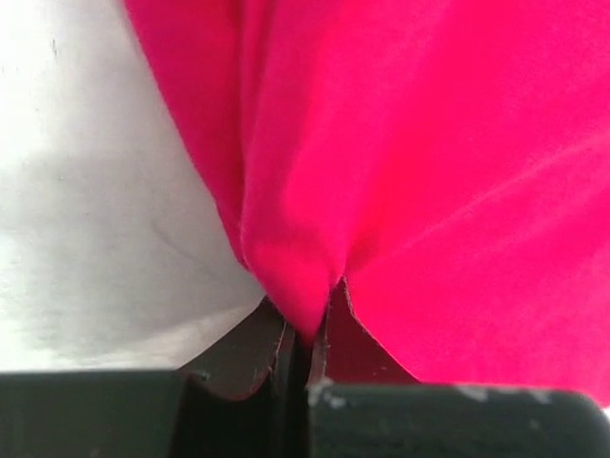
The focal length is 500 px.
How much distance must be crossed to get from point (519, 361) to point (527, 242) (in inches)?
2.42

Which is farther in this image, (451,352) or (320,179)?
(451,352)

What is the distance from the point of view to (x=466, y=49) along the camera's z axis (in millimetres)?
129

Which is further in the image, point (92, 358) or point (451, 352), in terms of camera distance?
point (451, 352)

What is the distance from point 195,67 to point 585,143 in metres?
0.13

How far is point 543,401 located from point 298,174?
0.293 feet

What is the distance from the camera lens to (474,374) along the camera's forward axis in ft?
0.64

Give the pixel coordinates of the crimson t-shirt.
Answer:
[470, 134]

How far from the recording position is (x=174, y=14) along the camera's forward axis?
0.10 m

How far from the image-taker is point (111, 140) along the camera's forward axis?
11.2cm

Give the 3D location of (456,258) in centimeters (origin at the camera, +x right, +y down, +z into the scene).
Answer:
(5.0, 0.9, 16.0)

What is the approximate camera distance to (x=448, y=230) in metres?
0.15

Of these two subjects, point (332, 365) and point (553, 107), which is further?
point (553, 107)

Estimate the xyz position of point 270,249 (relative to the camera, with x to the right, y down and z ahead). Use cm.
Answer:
(-0.8, 0.5, 12.0)

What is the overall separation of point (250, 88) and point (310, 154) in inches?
0.78

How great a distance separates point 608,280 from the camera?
0.657 feet

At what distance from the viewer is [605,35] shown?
14.3 cm

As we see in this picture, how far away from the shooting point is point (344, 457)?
1.17 inches
